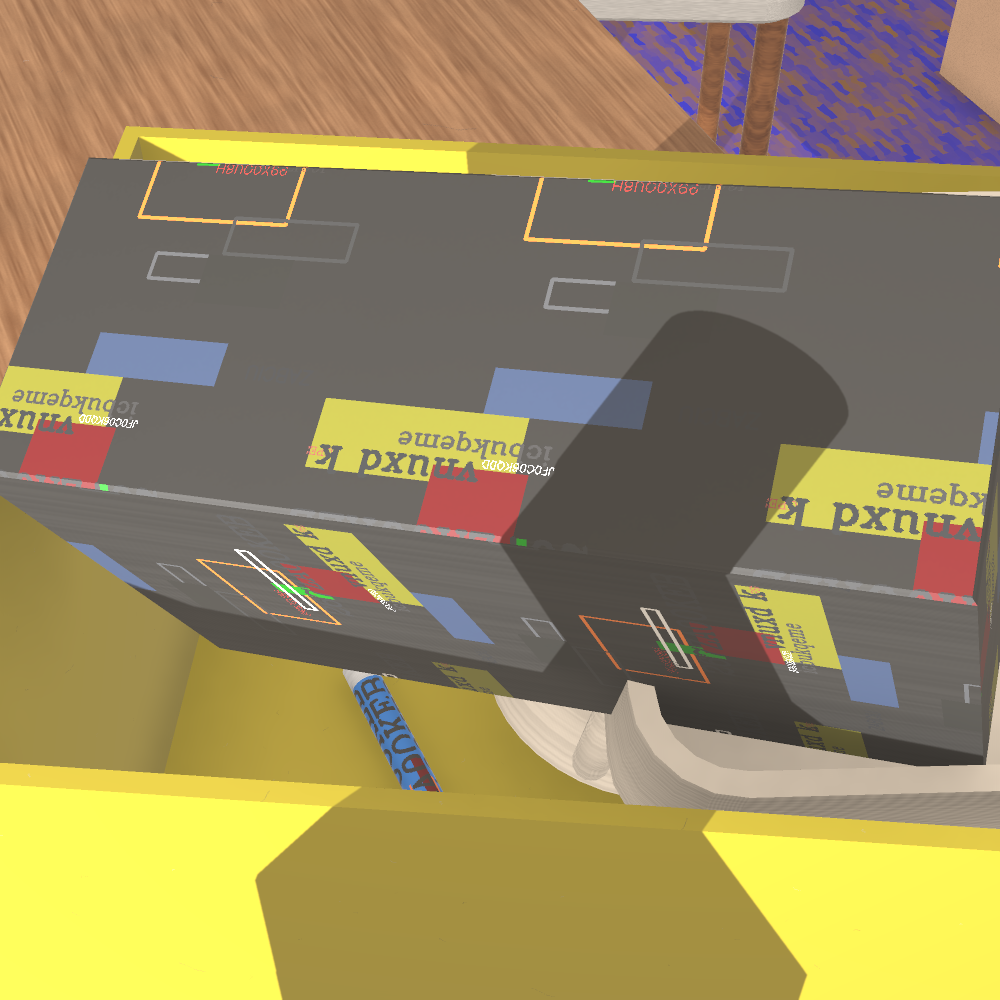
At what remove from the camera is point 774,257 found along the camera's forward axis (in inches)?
9.63

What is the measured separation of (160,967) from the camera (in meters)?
0.323

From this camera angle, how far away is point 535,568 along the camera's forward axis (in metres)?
0.247

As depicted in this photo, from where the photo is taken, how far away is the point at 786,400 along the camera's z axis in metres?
0.234

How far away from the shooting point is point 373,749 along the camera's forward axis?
475 mm

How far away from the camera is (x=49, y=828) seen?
28.3 centimetres

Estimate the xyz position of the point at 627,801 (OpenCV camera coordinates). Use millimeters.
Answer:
(27, 65, 333)

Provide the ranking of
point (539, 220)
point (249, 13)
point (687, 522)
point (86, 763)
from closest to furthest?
1. point (687, 522)
2. point (539, 220)
3. point (86, 763)
4. point (249, 13)

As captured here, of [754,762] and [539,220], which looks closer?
[539,220]

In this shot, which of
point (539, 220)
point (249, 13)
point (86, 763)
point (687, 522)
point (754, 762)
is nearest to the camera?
point (687, 522)

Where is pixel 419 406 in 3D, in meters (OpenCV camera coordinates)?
(-0.013, -0.015, 0.252)

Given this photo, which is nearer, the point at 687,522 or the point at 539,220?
the point at 687,522

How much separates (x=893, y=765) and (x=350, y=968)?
4.91 inches

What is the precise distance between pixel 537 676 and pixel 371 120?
17.80 inches

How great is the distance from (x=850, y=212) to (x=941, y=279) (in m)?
0.019

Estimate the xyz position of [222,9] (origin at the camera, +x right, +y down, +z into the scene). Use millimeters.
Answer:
(-139, -246, 774)

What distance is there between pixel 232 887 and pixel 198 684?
0.202 metres

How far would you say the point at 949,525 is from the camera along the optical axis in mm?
219

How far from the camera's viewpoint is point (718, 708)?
0.994 feet

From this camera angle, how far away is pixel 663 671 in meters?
0.287

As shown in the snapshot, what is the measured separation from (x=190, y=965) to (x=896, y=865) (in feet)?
0.482

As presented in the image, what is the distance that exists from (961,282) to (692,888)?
0.393ft
